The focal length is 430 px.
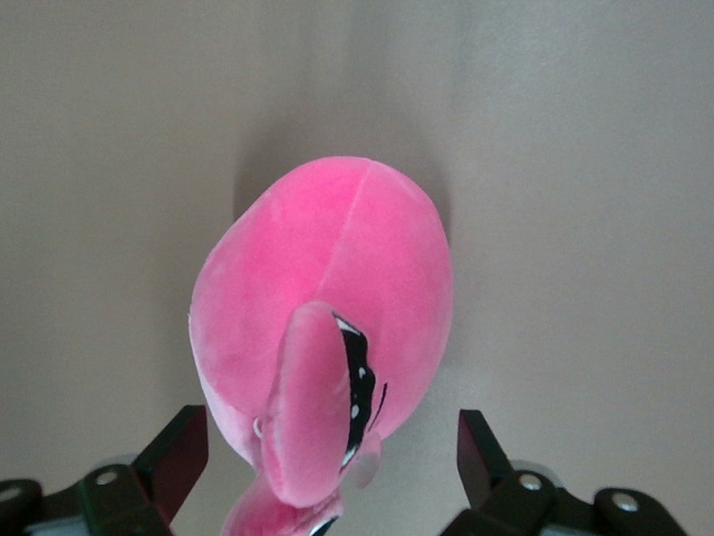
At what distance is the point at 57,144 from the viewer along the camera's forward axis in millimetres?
322

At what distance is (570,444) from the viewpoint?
30.9 cm

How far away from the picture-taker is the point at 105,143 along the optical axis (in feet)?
1.029

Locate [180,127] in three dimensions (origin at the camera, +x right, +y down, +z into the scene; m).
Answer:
(-0.125, -0.101, 0.299)

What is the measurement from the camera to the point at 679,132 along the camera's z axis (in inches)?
9.49

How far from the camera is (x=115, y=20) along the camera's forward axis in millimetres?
286

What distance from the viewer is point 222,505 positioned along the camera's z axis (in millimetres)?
397

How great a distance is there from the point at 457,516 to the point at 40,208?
38.8cm

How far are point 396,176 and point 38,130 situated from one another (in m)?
0.291

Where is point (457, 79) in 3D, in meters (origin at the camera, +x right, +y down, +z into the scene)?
(0.058, -0.115, 0.256)

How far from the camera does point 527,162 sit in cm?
26.1

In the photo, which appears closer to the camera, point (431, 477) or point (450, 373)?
point (450, 373)

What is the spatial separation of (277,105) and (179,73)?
7.2 centimetres

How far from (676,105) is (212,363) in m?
0.276

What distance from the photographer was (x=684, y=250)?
0.846 feet

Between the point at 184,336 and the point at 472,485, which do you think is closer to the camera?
the point at 472,485

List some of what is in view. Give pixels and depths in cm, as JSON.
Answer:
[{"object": "pink toy", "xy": [322, 325], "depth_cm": 13.4}]

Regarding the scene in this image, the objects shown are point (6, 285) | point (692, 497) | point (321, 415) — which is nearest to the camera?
point (321, 415)
